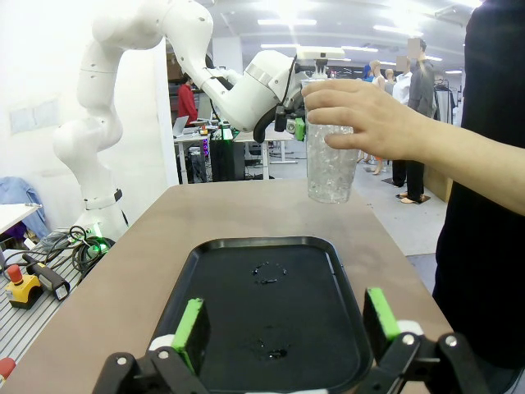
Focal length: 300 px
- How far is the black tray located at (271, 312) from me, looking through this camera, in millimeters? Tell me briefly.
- Approximately 375 millimeters.
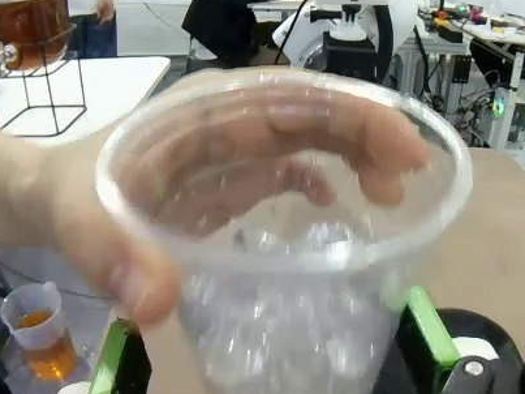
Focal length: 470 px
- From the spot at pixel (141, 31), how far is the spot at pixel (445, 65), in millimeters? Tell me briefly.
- roughly 2442 millimeters
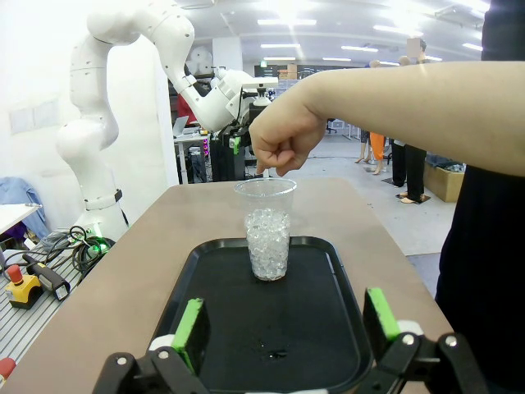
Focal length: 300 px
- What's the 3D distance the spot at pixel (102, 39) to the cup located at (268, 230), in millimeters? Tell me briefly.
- My estimate is 656 millimeters.
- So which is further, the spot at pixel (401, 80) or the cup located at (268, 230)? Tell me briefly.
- The cup located at (268, 230) is more distant.
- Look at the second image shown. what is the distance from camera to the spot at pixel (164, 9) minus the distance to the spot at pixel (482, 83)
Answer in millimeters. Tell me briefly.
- Looks like 886 millimeters.
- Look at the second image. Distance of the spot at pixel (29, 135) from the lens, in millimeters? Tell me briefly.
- I'd say 763 millimeters.
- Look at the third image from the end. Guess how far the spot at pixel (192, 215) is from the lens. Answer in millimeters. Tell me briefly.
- 721 millimeters, roughly.
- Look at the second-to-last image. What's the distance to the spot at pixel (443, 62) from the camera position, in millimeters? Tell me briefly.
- About 2226 millimeters.
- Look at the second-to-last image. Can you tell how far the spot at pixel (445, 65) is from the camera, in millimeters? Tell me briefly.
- Close to 2218 millimeters.
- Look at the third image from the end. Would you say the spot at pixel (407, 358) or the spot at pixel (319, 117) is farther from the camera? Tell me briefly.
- the spot at pixel (319, 117)
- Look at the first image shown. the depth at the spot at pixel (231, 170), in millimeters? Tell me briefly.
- Somewhere near 3079 millimeters.
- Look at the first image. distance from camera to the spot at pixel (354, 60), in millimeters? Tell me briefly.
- It's roughly 5049 millimeters from the lens.
